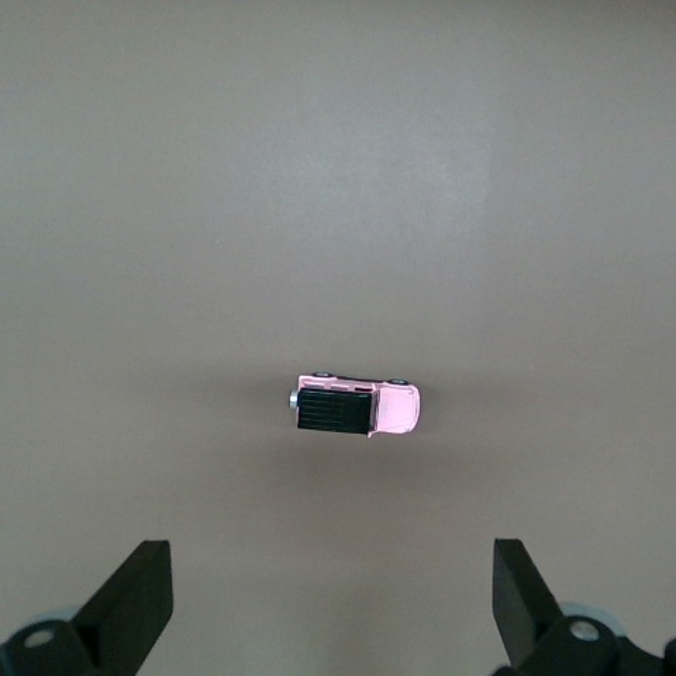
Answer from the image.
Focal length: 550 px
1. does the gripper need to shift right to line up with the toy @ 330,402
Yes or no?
No.
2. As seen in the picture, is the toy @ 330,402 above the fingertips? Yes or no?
Yes.
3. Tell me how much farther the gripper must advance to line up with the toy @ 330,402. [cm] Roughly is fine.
36
